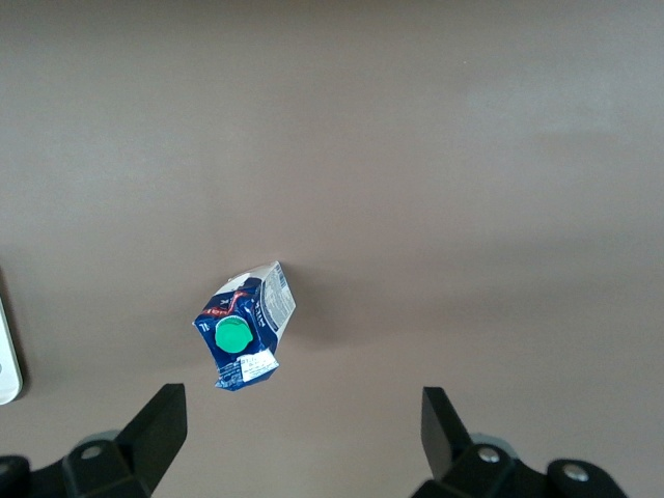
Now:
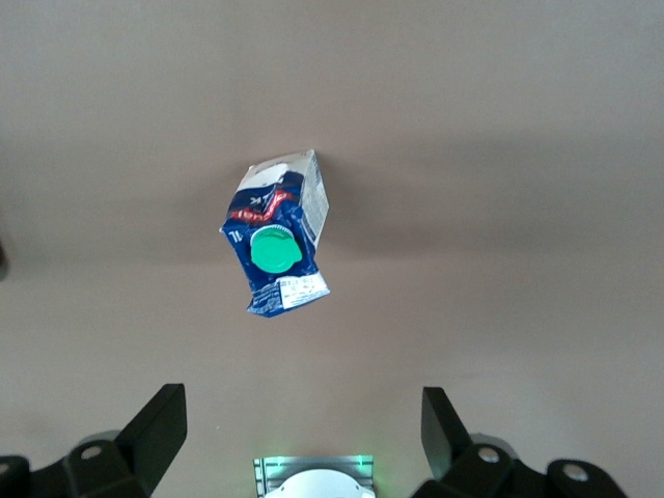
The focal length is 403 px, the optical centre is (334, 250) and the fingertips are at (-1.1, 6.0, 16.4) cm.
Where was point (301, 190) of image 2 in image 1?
[257, 290]
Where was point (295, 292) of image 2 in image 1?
[252, 367]
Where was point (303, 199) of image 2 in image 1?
[264, 298]
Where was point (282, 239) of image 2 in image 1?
[237, 325]
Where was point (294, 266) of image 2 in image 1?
[248, 345]
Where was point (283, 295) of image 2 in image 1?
[243, 370]
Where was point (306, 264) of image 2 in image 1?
[257, 342]
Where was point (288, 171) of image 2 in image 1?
[249, 277]
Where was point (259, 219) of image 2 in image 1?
[224, 313]
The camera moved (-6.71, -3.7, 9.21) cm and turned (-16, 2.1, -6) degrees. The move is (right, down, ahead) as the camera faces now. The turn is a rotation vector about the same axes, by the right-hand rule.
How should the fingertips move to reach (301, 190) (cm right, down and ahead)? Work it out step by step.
Same point in image 1: (257, 290)
Lens distortion: small
With the camera's turn undone = (257, 290) rotated by (16, -2.1, 6) degrees = (242, 167)
Disparity in x = 242 - 301 = -59 px
Pixels from centre = 242 - 334 = -92 px
Depth = (focal length * move right - pixels from centre * move ahead) / disparity = (403 * (-6.71) - (-92) * 9.21) / (-59) = (-2704.13 - (-847.32)) / (-59) = -1856.81 / (-59) = 31.5 cm
Right of the camera = (x - centre x) * depth / focal length = (301 - 334) * 31.5 / 403 = -2.6 cm
Down from the camera = (y - centre y) * depth / focal length = (190 - 250) * 31.5 / 403 = -4.7 cm
Offset = (right, down, depth) - fingertips = (-2.6, -4.7, 31.5) - (-1.1, 6.0, 16.4) = (-1.5, -10.7, 15.1) cm
Between the fingers? no
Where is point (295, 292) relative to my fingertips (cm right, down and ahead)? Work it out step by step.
Same point in image 1: (252, 367)
Lens distortion: small
With the camera's turn undone = (252, 367) rotated by (16, -2.1, 6) degrees = (234, 242)
Disparity in x = 234 - 295 = -61 px
Pixels from centre = 234 - 334 = -100 px
Depth = (focal length * move right - pixels from centre * move ahead) / disparity = (403 * (-6.71) - (-100) * 9.21) / (-61) = (-2704.13 - (-921)) / (-61) = -1783.13 / (-61) = 29.2 cm
Right of the camera = (x - centre x) * depth / focal length = (295 - 334) * 29.2 / 403 = -2.8 cm
Down from the camera = (y - centre y) * depth / focal length = (292 - 250) * 29.2 / 403 = 3.0 cm
Offset = (right, down, depth) - fingertips = (-2.8, 3.0, 29.2) - (-1.1, 6.0, 16.4) = (-1.7, -3.0, 12.8) cm
Between the fingers? no
